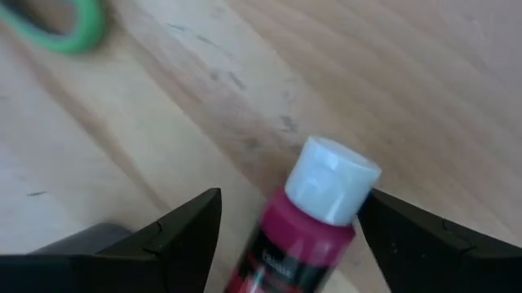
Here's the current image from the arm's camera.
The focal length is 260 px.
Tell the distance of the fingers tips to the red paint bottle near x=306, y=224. about 23mm
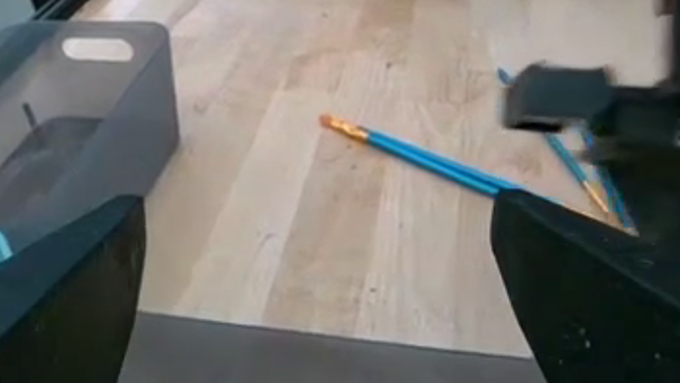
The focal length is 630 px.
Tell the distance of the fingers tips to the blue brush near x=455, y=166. about 297mm
